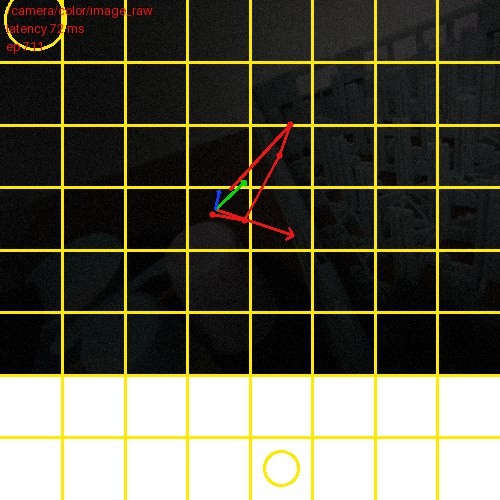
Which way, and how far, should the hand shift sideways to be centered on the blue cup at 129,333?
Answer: 5.1 cm to the left.
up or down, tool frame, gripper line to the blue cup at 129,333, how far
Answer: 9.3 cm down.
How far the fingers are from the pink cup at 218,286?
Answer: 14.5 cm.
